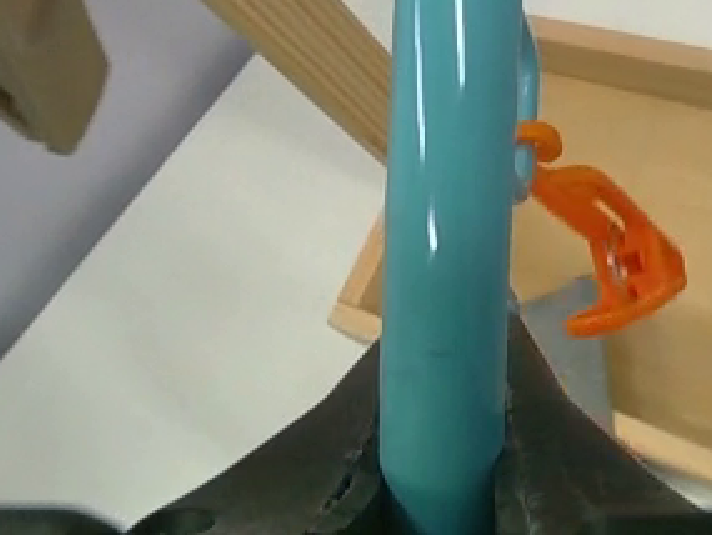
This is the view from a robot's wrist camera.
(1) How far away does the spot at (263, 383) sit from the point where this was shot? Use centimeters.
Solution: Roughly 68.9 cm from the viewpoint.
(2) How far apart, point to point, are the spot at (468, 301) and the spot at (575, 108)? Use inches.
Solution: I'd say 22.9 in.
